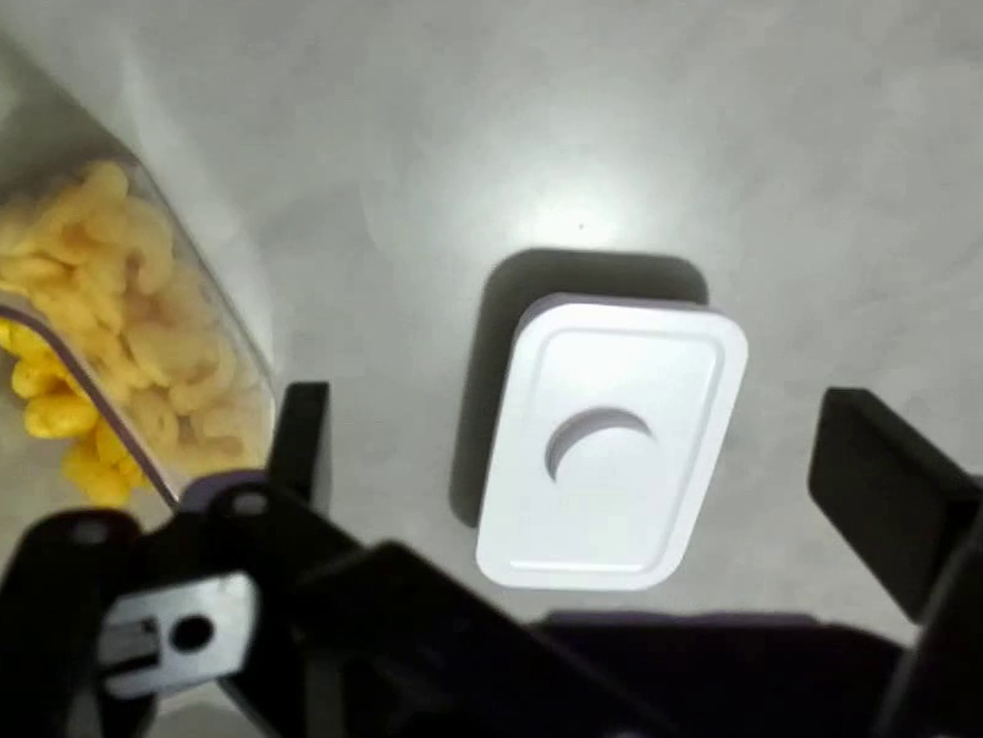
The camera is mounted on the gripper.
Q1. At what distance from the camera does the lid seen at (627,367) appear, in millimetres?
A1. 396 mm

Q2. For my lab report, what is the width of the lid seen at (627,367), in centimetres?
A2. 10.7 cm

